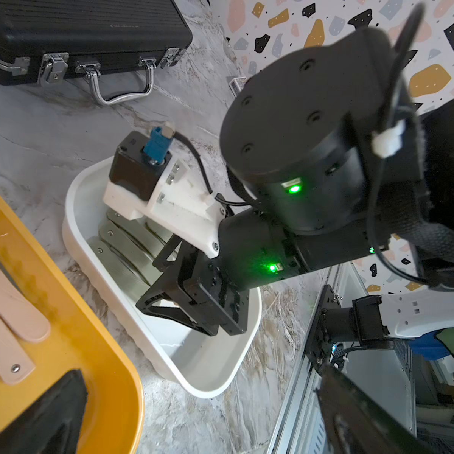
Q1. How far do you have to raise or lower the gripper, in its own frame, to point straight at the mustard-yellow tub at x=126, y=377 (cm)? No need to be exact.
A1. 10 down

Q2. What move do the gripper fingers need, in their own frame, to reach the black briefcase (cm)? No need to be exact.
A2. 14 left, 14 up, 24 forward

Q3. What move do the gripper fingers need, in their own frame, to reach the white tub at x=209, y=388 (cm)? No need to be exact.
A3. 1 right, 15 down, 10 forward

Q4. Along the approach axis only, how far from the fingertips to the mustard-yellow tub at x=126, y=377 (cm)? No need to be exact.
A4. 7

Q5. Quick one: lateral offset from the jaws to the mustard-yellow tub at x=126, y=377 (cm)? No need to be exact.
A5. 6 left

